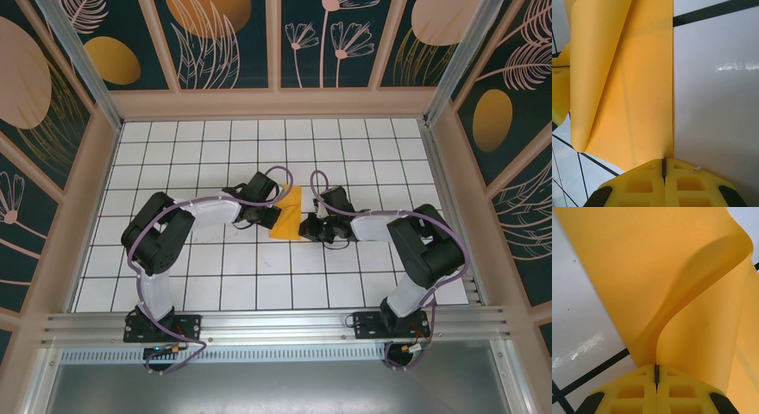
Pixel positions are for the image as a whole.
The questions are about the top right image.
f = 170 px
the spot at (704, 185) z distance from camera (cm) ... 6.3
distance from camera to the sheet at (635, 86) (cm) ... 9.6
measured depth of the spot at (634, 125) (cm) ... 10.4
